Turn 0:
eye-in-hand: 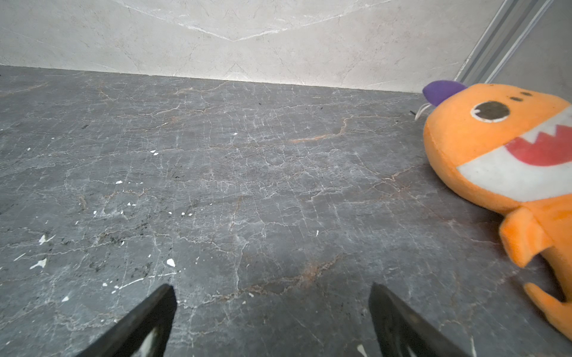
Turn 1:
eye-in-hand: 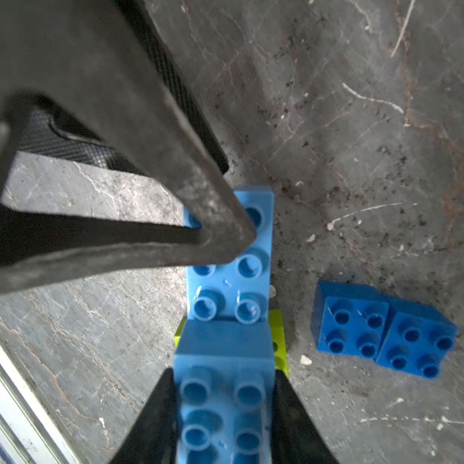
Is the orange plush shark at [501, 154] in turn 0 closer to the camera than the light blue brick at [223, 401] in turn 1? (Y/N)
N.
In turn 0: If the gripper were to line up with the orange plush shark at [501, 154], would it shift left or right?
Right.
